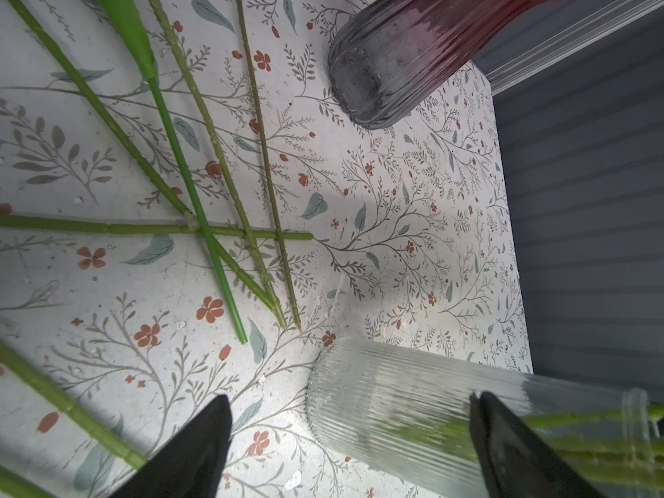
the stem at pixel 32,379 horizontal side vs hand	left
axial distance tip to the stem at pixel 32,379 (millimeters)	28
